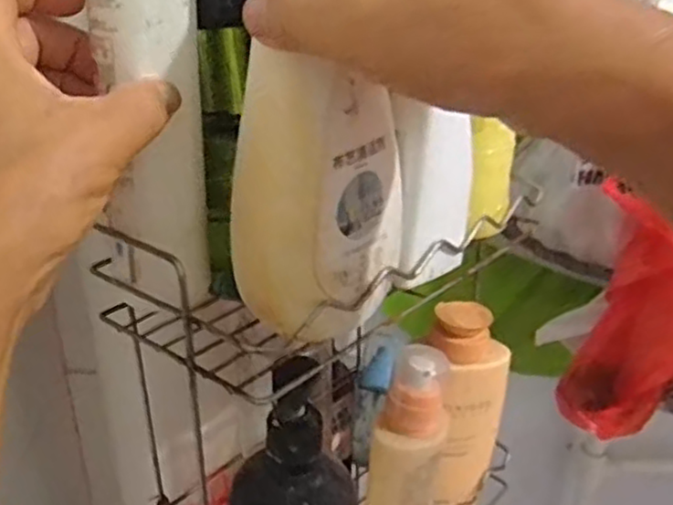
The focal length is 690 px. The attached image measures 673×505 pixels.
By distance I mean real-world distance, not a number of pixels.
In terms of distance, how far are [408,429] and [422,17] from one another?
0.874 ft

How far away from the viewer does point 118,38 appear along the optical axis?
0.277m

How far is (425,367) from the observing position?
41.4 cm

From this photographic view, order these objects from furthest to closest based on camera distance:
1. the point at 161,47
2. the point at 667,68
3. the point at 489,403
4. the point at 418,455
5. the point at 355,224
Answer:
the point at 489,403
the point at 418,455
the point at 355,224
the point at 161,47
the point at 667,68

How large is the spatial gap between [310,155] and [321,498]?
18.9cm

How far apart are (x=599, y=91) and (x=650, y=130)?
18 mm

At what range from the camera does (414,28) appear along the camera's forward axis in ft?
0.723

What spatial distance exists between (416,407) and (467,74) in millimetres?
243

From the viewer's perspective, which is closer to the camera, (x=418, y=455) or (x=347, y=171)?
(x=347, y=171)

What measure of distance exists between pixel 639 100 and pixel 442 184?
16.6 centimetres

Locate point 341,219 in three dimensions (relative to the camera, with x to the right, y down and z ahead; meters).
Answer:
(0.000, -0.014, 0.307)

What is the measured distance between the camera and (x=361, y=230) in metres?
0.319

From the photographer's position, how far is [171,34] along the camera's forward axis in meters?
0.283

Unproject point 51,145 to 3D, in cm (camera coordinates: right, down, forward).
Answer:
(-10.2, -3.8, 23.2)

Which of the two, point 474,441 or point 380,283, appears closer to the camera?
point 380,283

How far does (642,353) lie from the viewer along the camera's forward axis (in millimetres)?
631

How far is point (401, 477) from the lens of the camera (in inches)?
16.84

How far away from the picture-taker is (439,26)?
0.218 metres

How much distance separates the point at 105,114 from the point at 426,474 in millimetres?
300

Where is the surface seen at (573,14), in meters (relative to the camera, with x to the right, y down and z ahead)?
(0.065, -0.067, 0.210)

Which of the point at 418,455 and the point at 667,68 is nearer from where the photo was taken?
the point at 667,68

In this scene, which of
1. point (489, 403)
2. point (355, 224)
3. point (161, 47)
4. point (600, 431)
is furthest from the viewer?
point (600, 431)

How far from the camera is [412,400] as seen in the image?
414 mm
